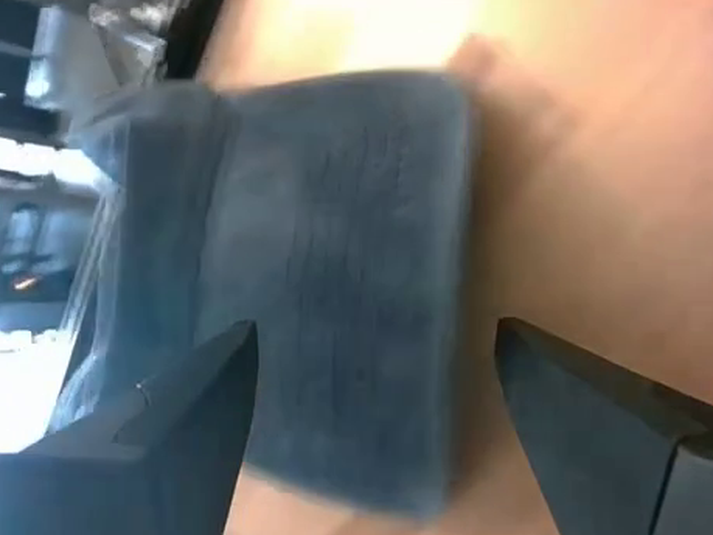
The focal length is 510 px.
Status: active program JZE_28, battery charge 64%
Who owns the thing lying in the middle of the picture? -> The photo can't tell me that.
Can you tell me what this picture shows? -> A gripper's two dark fingers are open over a blurry blue-grey item on a tan surface, with clear, shiny plastic-looking material and a cluttered background at the left.
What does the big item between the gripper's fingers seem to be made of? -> It looks like soft fabric, though the blur makes it hard to be sure.
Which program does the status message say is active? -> JZE_28
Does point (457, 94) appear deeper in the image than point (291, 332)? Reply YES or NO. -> NO
